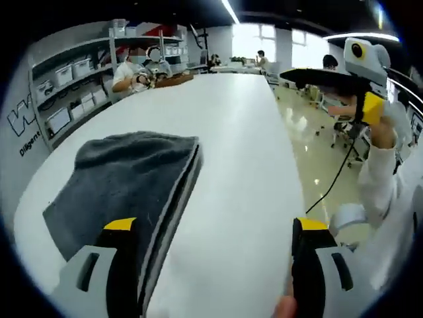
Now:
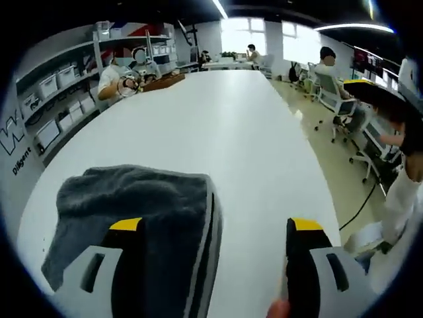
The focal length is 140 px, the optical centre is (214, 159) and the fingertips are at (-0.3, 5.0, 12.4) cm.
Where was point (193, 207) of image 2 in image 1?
[183, 149]
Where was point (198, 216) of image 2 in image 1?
[185, 153]
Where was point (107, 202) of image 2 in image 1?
[121, 151]
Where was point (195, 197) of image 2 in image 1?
[185, 145]
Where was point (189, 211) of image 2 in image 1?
[179, 150]
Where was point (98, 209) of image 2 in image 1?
[112, 158]
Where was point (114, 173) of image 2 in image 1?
[128, 137]
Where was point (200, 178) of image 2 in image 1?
[191, 138]
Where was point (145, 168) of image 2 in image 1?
[153, 132]
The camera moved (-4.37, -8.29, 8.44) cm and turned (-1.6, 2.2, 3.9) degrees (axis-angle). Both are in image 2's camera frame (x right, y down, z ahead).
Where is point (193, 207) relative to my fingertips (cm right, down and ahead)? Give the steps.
In image 1: (183, 149)
Lens distortion: small
Without the rotation = (183, 149) rotated by (1.6, -2.2, -3.9) degrees = (176, 147)
Shift in y = 147 - 207 = -60 px
Pixels from centre = 147 - 159 = -12 px
Depth = (focal length · move down - pixels from centre · move ahead) / shift = (140 · (-8.29) - (-12) · 8.44) / (-60) = (-1160.6 - (-101.28)) / (-60) = -1059.32 / (-60) = 17.7 cm
Right of the camera ≈ -2.8 cm
Down from the camera ≈ 6.3 cm
From the fingertips = (right, down, depth) - fingertips = (-2.8, 6.3, 17.7) - (-0.3, 5.0, 12.4) = (-2.5, 1.3, 5.3) cm
Between the fingers? no
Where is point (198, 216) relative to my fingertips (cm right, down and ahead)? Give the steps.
In image 1: (185, 153)
Lens distortion: small
Without the rotation = (185, 153) rotated by (1.6, -2.2, -3.9) degrees = (179, 151)
Shift in y = 151 - 216 = -65 px
Pixels from centre = 151 - 159 = -8 px
Depth = (focal length · move down - pixels from centre · move ahead) / shift = (140 · (-8.29) - (-8) · 8.44) / (-65) = (-1160.6 - (-67.52)) / (-65) = -1093.08 / (-65) = 16.8 cm
Right of the camera ≈ -2.0 cm
Down from the camera ≈ 7.4 cm
From the fingertips = (right, down, depth) - fingertips = (-2.0, 7.4, 16.8) - (-0.3, 5.0, 12.4) = (-1.7, 2.4, 4.4) cm
Between the fingers? no
